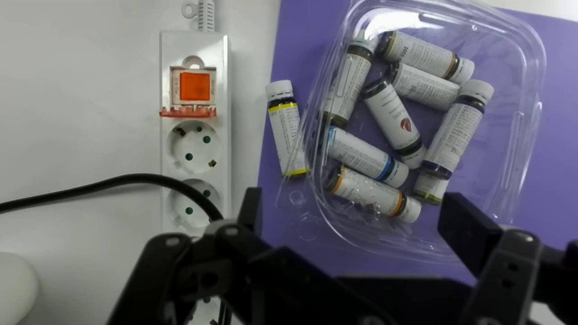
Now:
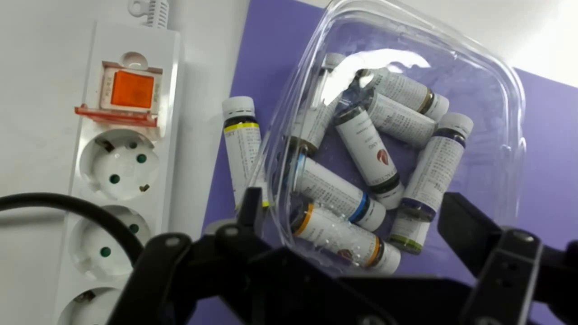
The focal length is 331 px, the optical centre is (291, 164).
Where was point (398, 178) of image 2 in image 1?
[420, 142]
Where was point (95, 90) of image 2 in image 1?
[168, 91]
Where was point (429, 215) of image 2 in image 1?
[445, 174]
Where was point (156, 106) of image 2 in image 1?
[214, 98]
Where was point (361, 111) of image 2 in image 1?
[386, 85]
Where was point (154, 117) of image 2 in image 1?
[213, 108]
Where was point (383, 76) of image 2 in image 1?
[408, 48]
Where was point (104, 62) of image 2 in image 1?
[171, 67]
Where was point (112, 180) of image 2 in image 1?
[187, 158]
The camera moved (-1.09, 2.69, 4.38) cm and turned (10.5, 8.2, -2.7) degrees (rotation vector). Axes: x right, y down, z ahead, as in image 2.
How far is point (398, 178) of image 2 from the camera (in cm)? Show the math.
Same point in image 1: (420, 142)
Lens distortion: small
With the camera's turn undone = (420, 142) rotated by (-10.5, -8.2, 2.7) degrees = (368, 207)
Disparity in x = 368 - 398 = -30 px
Pixels from centre = 368 - 291 = 77 px
Depth = (focal length × move right - pixels from centre × move ahead) / disparity = (331 × (-1.09) - 77 × 4.38) / (-30) = (-360.79 - 337.26) / (-30) = -698.05 / (-30) = 23.3 cm
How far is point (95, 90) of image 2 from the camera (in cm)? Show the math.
Same point in image 1: (168, 91)
Lens distortion: small
With the camera's turn undone = (168, 91) rotated by (-10.5, -8.2, 2.7) degrees = (117, 143)
Disparity in y = 143 - 90 = 53 px
Pixels from centre = 143 - 164 = -21 px
Depth = (focal length × move down - pixels from centre × move ahead) / disparity = (331 × 2.69 - (-21) × 4.38) / 53 = (890.39 - (-91.98)) / 53 = 982.37 / 53 = 18.5 cm
